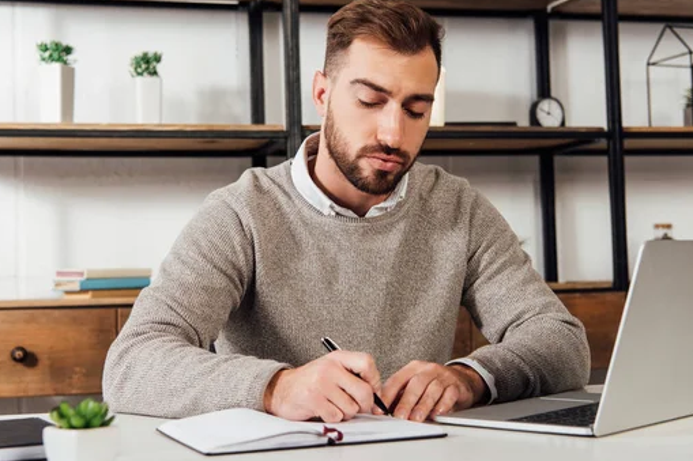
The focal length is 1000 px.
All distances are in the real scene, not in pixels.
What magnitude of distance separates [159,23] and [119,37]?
0.12 meters

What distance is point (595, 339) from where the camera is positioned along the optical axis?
2.72 metres

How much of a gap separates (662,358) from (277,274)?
714 mm

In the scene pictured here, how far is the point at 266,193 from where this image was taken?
5.62 feet

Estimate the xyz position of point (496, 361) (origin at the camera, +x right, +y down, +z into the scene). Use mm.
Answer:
(213, 186, 1425)

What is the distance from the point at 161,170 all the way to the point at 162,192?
64 millimetres

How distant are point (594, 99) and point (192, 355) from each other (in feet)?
7.17

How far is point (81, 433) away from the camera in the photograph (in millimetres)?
871

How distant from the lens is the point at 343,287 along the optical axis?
5.47ft

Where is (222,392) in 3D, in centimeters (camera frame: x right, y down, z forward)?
(-15, 20, 123)

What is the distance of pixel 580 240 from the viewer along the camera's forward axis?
123 inches

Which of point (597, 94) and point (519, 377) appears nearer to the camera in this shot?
point (519, 377)

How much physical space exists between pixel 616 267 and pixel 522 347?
4.49 ft

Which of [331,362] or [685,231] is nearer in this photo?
[331,362]

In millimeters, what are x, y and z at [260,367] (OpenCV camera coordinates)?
(-106, 170, 1237)

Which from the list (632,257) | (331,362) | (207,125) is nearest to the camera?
(331,362)

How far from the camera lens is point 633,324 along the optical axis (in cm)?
102

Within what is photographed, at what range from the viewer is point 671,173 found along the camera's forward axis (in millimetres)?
3219

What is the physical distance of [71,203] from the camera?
2.79m

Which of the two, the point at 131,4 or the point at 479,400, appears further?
the point at 131,4

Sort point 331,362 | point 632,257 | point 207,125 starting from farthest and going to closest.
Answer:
point 632,257 → point 207,125 → point 331,362

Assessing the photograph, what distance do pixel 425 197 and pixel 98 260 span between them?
50.8 inches

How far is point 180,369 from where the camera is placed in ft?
4.18
